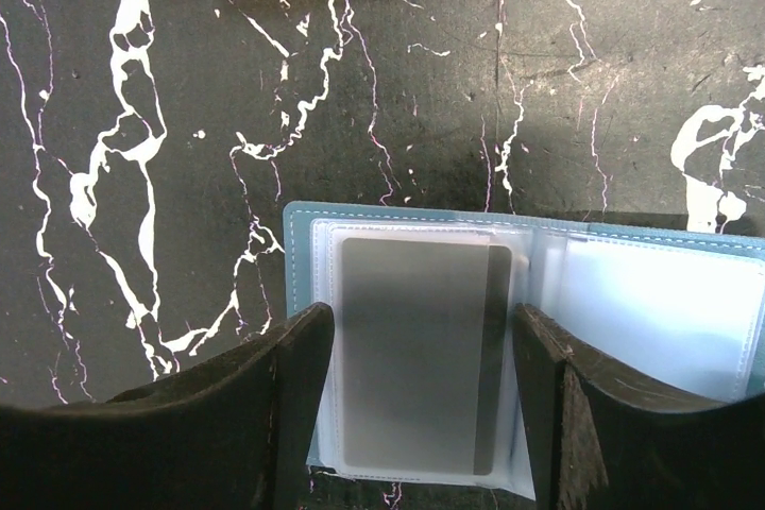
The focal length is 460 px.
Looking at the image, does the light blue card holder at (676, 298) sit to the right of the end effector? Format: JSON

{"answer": true}

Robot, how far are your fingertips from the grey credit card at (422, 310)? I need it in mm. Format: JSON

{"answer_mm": 4}

